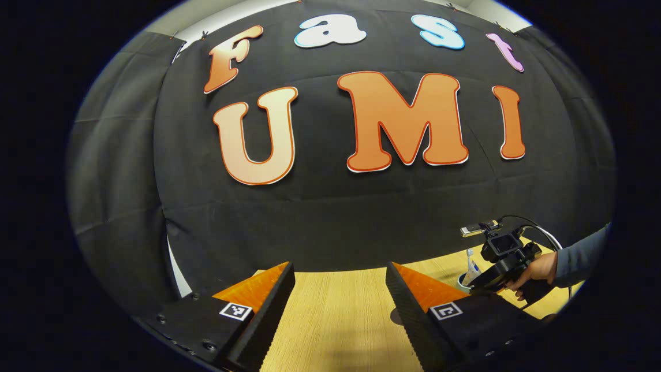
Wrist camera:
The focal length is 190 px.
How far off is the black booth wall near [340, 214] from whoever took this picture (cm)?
57 centimetres

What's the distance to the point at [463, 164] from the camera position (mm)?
484 millimetres

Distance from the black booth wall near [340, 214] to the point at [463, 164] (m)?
0.44 metres

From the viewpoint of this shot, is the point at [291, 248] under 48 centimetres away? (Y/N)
N

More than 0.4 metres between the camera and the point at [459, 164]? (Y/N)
Y

